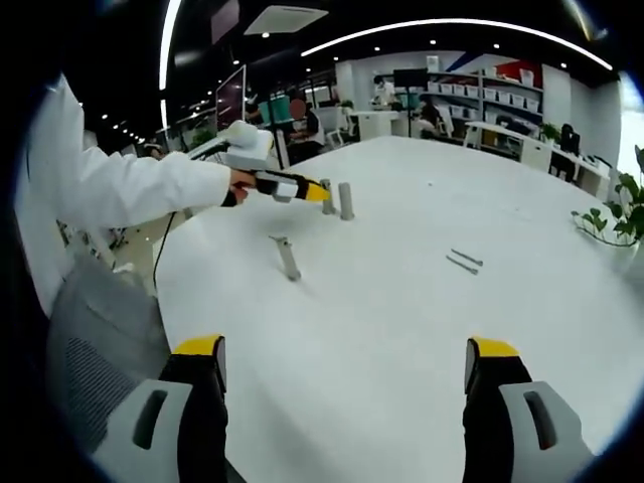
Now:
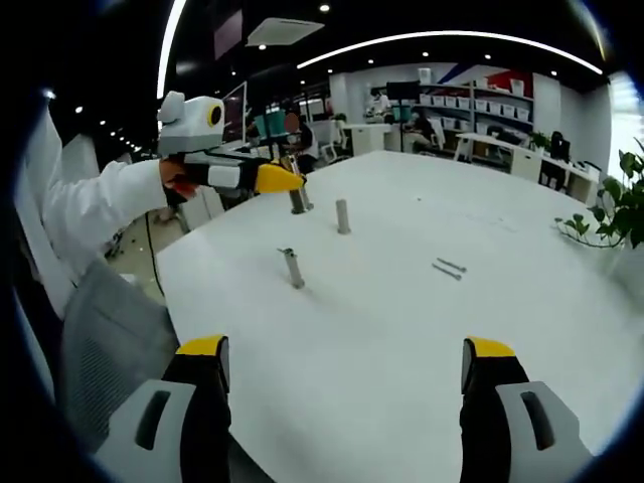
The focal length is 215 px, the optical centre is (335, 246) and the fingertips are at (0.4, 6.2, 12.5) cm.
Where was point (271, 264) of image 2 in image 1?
[265, 253]
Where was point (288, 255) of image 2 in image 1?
[281, 243]
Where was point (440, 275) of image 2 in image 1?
[454, 268]
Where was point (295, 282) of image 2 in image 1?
[290, 274]
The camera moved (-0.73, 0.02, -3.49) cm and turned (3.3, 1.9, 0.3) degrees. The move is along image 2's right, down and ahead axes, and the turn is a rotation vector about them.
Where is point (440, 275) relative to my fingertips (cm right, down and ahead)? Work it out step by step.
Match in image 1: (454, 268)
Lens distortion: too large to triangulate
Depth by eye ≈ 29.3 cm
Right of the camera ≈ 15.8 cm
Down from the camera ≈ 4.3 cm
Offset = (right, down, depth) − fingertips = (15.8, 4.3, 29.3) − (0.4, 6.2, 12.5) = (15.4, -1.9, 16.8) cm
Between the fingers? no
